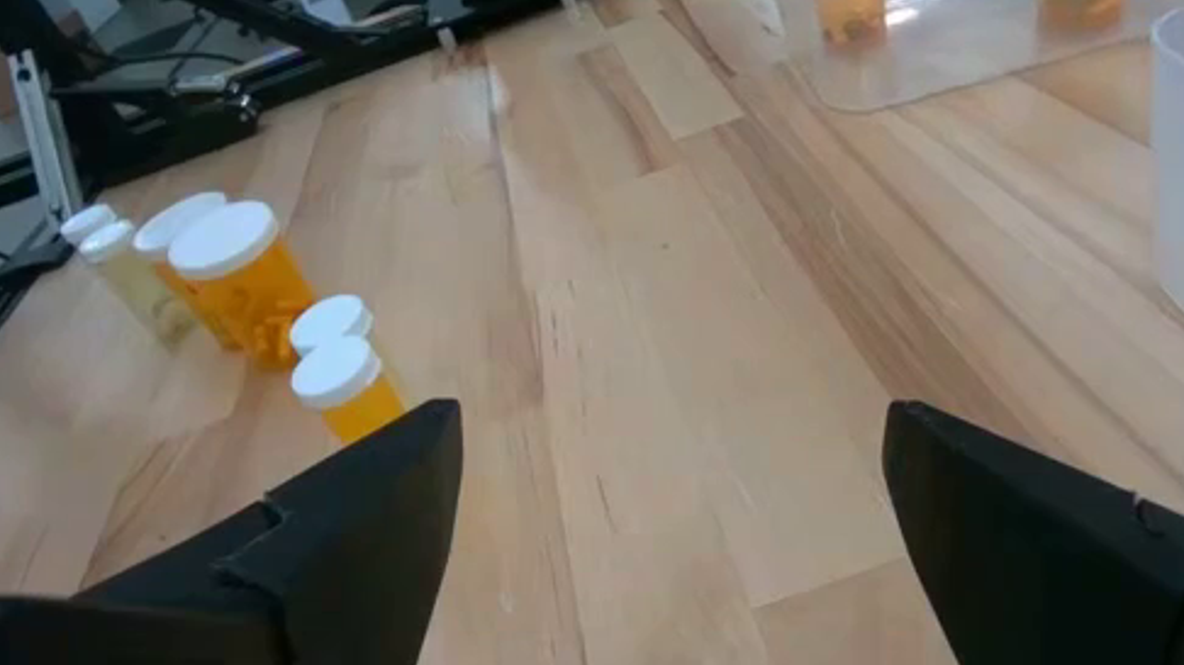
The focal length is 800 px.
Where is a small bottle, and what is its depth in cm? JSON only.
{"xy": [108, 254], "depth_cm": 38.9}
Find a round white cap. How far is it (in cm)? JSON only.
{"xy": [232, 232], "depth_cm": 33.0}
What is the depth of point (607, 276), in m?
0.35
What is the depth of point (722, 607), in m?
0.21
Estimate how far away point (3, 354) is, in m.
0.46
